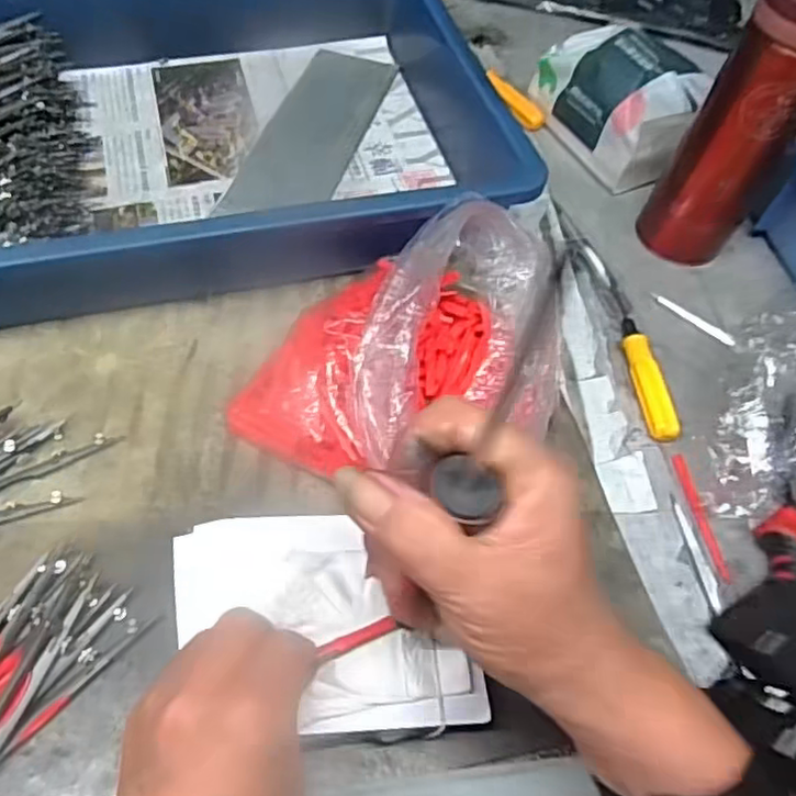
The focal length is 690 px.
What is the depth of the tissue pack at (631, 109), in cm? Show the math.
Edges: (539, 58), (677, 146)
Real size ≈ 12.6 cm
Size in the image = sqrt((677 - 539)^2 + (146 - 58)^2) = 164 px
Distance from the camera = focal length * real size / size in the image = 690 * 12.6 / 164 = 53.0 cm
